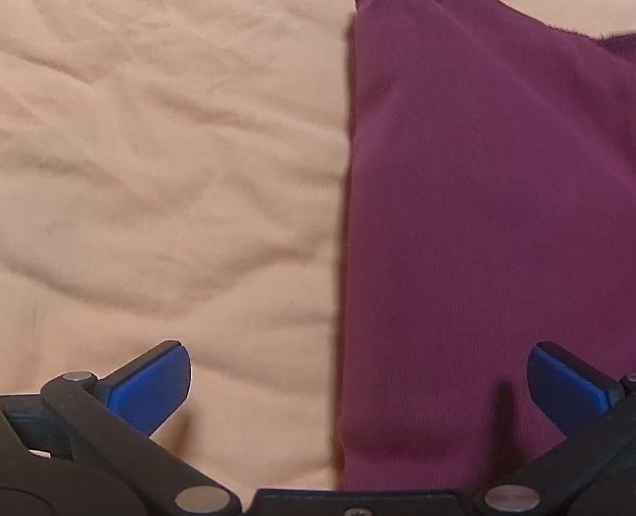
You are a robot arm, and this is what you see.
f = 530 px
Out of the spot at column 61, row 131 and the spot at column 333, row 37, which one is the farther away?
(1) the spot at column 61, row 131
(2) the spot at column 333, row 37
-> (2)
How far apart are the spot at column 613, row 233 and the spot at column 61, row 131 in real space, point to point?
(1) 131 mm
(2) 538 mm
(3) 266 mm
(4) 65 mm
-> (3)
Give me the range from the camera to the spot at column 493, row 321.
(1) 54 mm
(2) 104 mm
(3) 388 mm
(4) 201 mm
-> (4)
how far the spot at column 301, row 507 from the spot at column 72, row 227
(1) 190 mm
(2) 641 mm
(3) 349 mm
(4) 103 mm
-> (1)
If I drew a straight line from the spot at column 283, row 39 to the spot at column 333, row 37, how long would it be?
(1) 26 mm
(2) 13 mm
(3) 6 mm
(4) 54 mm
-> (1)
Between the spot at column 301, row 507 and the spot at column 613, row 233, which is nearer the lens?
(1) the spot at column 301, row 507
(2) the spot at column 613, row 233
-> (1)
The spot at column 72, row 227 and the spot at column 283, row 39: which one is nearer to the camera?
(1) the spot at column 72, row 227
(2) the spot at column 283, row 39
-> (1)
